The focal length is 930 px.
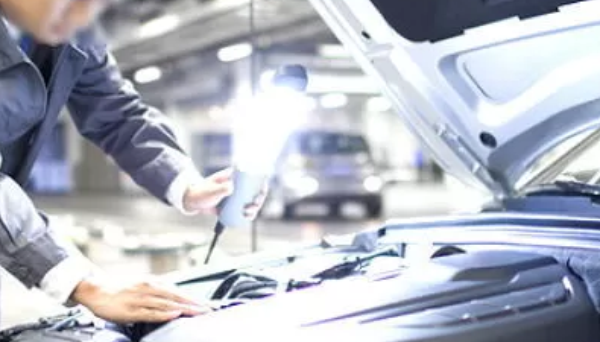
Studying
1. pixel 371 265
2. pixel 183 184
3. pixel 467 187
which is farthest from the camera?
pixel 467 187

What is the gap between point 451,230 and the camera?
76.2 inches

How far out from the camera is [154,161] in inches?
86.3

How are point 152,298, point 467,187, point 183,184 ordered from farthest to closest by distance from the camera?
point 467,187 > point 183,184 > point 152,298

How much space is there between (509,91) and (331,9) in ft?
1.44

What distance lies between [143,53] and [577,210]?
15.6ft

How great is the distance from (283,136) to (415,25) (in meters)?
0.37

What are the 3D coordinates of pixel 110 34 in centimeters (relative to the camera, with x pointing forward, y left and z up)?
(511, 104, 75)

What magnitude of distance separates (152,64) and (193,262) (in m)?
1.92

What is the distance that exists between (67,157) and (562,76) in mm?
12246

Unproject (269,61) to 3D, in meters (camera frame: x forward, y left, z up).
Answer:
(9.11, 0.30, 1.07)

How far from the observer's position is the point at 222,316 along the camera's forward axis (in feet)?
4.45

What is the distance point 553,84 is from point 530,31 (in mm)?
215

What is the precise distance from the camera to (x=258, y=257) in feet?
6.66

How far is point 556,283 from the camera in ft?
4.73

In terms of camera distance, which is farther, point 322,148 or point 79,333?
point 322,148

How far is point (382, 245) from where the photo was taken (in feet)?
6.57

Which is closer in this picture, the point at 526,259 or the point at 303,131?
the point at 526,259

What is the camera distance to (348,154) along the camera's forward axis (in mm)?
11474

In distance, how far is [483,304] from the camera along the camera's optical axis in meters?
1.32

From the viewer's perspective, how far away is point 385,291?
1.37 meters

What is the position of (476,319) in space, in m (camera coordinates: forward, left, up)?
(1.26, -0.24, -0.20)

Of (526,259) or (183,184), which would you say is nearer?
(526,259)
